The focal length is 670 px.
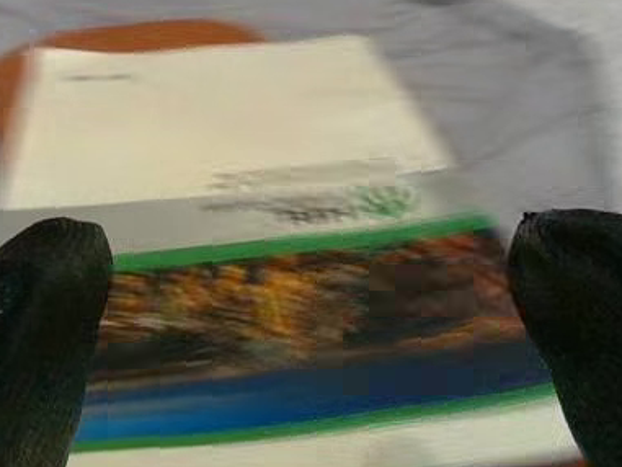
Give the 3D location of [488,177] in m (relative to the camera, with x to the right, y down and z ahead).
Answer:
(0.123, -0.040, 0.466)

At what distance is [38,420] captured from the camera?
7.3 cm

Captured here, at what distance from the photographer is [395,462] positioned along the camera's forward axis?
195mm

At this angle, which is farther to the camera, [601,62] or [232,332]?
[601,62]

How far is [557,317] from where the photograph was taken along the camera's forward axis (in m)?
0.093

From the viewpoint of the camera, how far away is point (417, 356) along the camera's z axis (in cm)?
22.4

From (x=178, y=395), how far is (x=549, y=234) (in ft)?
0.469

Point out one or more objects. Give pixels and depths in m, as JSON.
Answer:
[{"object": "book", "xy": [250, 219], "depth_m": 0.276}]

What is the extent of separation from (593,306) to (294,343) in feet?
0.494

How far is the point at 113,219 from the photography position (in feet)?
0.890

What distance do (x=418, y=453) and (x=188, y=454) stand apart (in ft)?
0.217

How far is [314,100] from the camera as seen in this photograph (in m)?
0.355

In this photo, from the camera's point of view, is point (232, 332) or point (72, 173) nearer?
point (232, 332)

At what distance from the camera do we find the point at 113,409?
0.200m

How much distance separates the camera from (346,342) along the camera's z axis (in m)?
0.227

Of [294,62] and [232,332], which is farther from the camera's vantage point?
[294,62]

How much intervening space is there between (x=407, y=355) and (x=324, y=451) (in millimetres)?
46

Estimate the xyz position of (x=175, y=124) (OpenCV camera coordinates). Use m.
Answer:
(-0.069, -0.055, 0.330)
